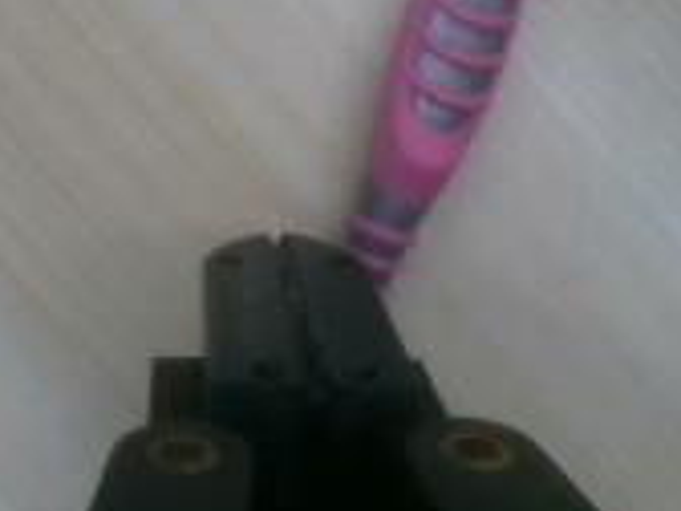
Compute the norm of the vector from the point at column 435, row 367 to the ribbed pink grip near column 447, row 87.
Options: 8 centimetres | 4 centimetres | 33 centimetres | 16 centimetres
4 centimetres
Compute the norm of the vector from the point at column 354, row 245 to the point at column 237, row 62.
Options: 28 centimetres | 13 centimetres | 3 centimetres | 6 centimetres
3 centimetres
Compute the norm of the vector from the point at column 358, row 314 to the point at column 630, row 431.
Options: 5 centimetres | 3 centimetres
5 centimetres
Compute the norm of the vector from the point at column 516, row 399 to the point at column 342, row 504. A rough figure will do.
5 centimetres
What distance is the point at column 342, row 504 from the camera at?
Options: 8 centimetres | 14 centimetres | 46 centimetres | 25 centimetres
8 centimetres
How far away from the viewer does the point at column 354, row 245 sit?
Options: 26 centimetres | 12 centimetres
12 centimetres
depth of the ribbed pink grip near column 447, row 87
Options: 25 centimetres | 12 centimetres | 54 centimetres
12 centimetres
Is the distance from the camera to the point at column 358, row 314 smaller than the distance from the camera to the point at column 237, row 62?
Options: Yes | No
Yes
